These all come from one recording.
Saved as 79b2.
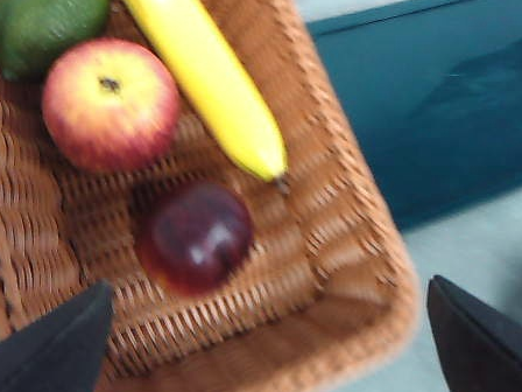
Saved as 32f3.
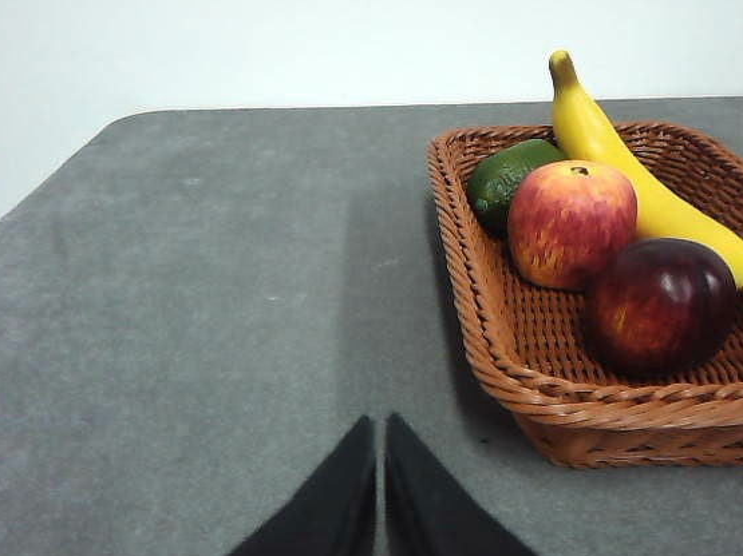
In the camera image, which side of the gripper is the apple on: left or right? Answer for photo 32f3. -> right
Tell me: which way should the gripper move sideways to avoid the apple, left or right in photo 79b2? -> right
